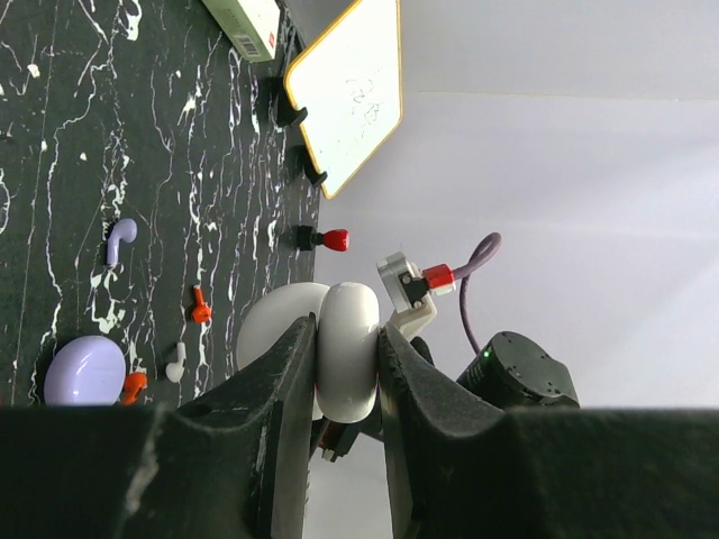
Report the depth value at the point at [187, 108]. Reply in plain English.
Its depth is about 35.6 centimetres.
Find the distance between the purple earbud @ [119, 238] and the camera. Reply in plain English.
I'd say 27.9 centimetres.
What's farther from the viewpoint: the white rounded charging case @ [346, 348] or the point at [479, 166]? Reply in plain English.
The more distant is the point at [479, 166].
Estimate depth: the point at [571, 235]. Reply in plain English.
It's 77.6 centimetres away.
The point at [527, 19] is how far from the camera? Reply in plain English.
It's roughly 60.7 centimetres from the lens.
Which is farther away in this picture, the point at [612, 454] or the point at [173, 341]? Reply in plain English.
Farther: the point at [173, 341]
